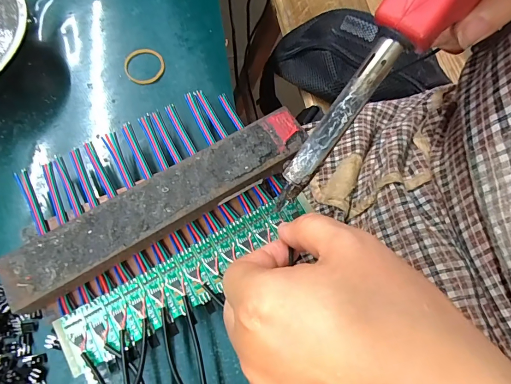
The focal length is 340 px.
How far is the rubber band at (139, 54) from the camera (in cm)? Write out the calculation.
Edge pixels: (123, 67), (165, 67)
Actual size ≈ 3.4 cm
Size in the image = 165 - 123 = 42 px
Depth = focal length * actual size / size in the image = 340 * 3.4 / 42 = 27.5 cm
